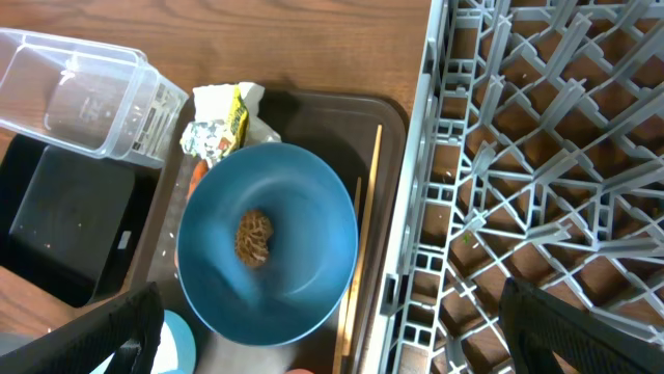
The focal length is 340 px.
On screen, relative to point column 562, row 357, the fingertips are higher.
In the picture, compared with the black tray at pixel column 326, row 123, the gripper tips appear lower.
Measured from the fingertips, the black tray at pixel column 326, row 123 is 31.7 centimeters away.
